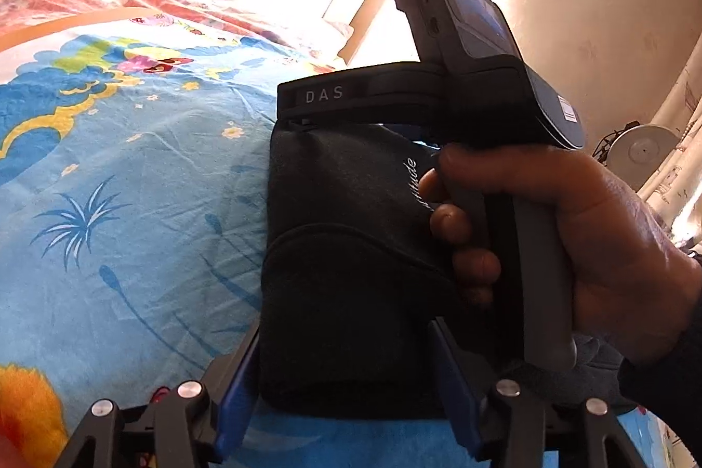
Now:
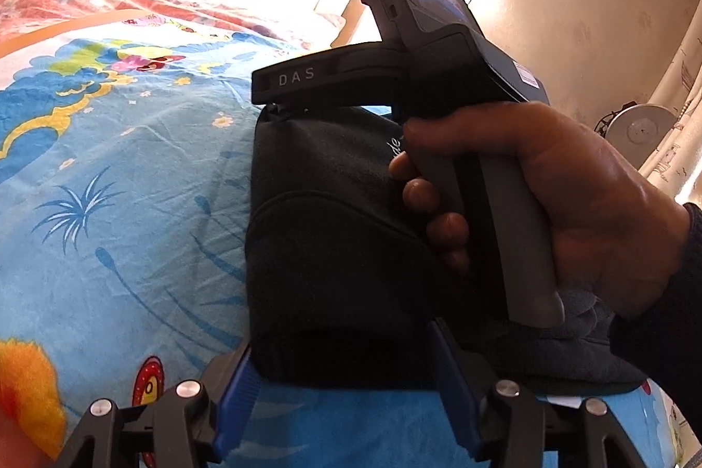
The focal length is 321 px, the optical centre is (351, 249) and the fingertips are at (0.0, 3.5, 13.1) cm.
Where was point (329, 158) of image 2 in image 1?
[350, 180]
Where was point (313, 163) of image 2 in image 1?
[332, 183]
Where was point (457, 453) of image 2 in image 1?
out of view
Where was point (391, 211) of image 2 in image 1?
[413, 240]
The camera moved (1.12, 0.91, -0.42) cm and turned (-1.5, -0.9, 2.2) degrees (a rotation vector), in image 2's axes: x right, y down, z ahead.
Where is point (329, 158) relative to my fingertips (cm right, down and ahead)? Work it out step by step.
Same point in image 1: (350, 180)
Lens distortion: too large to triangulate
Estimated depth ≈ 16.5 cm
Right of the camera = (x - centre x) · depth / focal length = (329 - 351) · 16.5 / 321 = -1.1 cm
Down from the camera = (y - centre y) · depth / focal length = (158 - 249) · 16.5 / 321 = -4.7 cm
From the fingertips = (right, down, depth) - fingertips = (-1.1, -4.7, 16.5) - (0.0, 3.5, 13.1) = (-1.1, -8.2, 3.4) cm
Would the fingertips close on that exact spot? no
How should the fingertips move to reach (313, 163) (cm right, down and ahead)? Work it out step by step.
Same point in image 1: (332, 183)
Lens distortion: too large to triangulate
Estimated depth ≈ 15.3 cm
Right of the camera = (x - centre x) · depth / focal length = (313 - 351) · 15.3 / 321 = -1.8 cm
Down from the camera = (y - centre y) · depth / focal length = (163 - 249) · 15.3 / 321 = -4.1 cm
From the fingertips = (right, down, depth) - fingertips = (-1.8, -4.1, 15.3) - (0.0, 3.5, 13.1) = (-1.8, -7.6, 2.2) cm
Would the fingertips close on that exact spot? no
